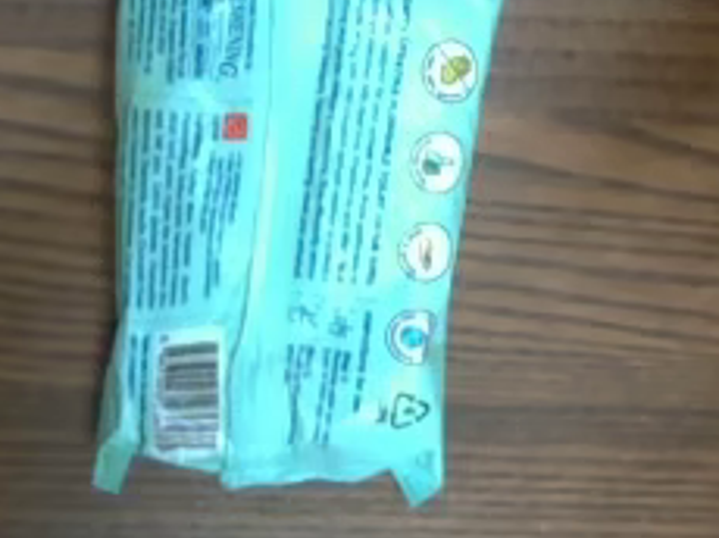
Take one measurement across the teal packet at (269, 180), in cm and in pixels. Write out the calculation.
Physical span ≈ 7.0 cm
Opposite edges: (120, 174), (467, 189)
Apparent span = √((467 - 120)² + (189 - 174)²) = 347 px
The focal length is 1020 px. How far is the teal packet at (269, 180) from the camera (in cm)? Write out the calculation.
Distance = focal length × physical span / apparent span = 1020 × 7.0 / 347 = 20.6 cm
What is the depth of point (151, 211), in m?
0.202
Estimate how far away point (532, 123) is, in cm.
24.5
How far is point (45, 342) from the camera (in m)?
0.223
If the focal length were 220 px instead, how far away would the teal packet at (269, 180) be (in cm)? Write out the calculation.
Distance = focal length × physical span / apparent span = 220 × 7.0 / 347 = 4.4 cm
